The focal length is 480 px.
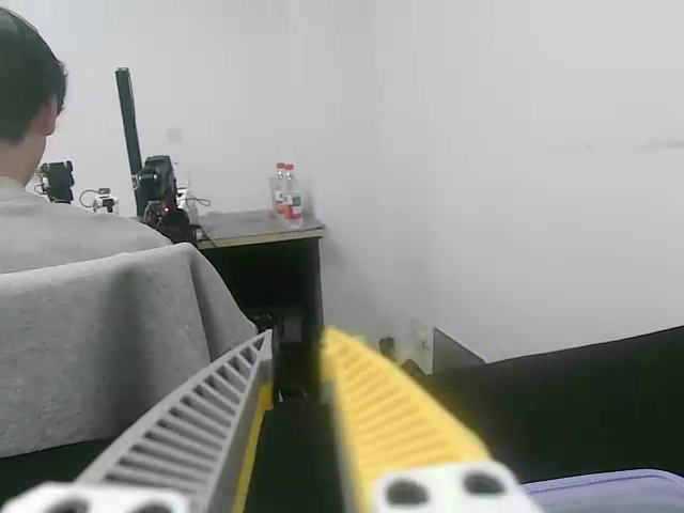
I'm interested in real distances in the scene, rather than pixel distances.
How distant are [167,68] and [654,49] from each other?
1579mm

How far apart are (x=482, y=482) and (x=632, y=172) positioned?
848mm

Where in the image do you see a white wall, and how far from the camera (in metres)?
(513,160), 1.004 metres

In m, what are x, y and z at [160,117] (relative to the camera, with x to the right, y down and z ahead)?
(-0.633, -0.498, 1.834)

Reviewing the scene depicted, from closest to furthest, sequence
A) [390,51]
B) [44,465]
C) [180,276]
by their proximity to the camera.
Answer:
[44,465], [180,276], [390,51]

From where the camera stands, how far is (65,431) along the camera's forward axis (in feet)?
1.700

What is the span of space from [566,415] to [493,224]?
2.249 feet

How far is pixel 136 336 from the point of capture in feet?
1.790

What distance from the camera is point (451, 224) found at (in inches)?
48.76

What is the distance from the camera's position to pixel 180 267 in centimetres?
57.3

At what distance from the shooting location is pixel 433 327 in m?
1.405

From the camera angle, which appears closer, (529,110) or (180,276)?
(180,276)

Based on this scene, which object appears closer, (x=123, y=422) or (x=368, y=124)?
(x=123, y=422)

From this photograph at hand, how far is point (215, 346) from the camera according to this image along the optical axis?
60.0cm

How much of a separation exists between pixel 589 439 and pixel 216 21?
1.819 meters

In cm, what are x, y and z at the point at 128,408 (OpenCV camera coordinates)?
(-22.6, 17.9, 55.0)

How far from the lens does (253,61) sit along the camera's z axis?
183.9 cm

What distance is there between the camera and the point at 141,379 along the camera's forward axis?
0.550 meters
